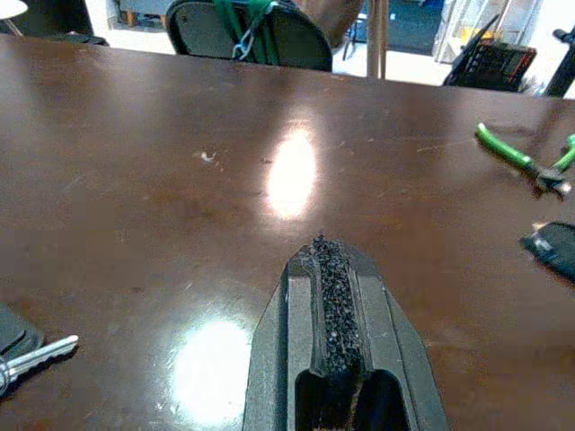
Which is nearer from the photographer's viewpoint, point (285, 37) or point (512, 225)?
point (512, 225)

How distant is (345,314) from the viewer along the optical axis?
0.077 metres

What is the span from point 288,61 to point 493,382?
80.6 centimetres

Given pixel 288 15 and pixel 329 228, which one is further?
pixel 288 15

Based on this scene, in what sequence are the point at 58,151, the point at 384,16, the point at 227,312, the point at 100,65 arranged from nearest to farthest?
the point at 227,312 → the point at 58,151 → the point at 100,65 → the point at 384,16

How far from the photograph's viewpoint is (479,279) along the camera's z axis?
23.0cm

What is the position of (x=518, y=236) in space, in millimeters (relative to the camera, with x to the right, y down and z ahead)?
(168, 17, 264)

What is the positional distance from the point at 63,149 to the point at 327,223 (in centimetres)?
25.0

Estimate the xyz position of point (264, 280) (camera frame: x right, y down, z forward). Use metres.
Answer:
(-0.014, 0.041, 0.222)

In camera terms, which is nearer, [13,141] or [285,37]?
[13,141]

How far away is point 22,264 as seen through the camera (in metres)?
0.222

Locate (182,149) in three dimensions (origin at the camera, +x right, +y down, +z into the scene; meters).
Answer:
(-0.098, -0.059, 0.341)

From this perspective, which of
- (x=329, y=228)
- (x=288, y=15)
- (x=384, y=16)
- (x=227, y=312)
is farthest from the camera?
(x=384, y=16)

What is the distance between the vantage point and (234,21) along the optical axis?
2.621 ft

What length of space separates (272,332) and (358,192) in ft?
0.774

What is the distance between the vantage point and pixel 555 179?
315 mm

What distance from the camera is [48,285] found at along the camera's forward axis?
21.1 centimetres

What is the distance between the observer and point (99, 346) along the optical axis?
0.601 ft

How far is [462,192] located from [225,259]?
0.205m

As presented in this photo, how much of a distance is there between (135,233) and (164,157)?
0.332 ft

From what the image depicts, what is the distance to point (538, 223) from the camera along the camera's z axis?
0.907 feet

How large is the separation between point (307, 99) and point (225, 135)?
0.136 metres

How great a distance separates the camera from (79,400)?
163 mm
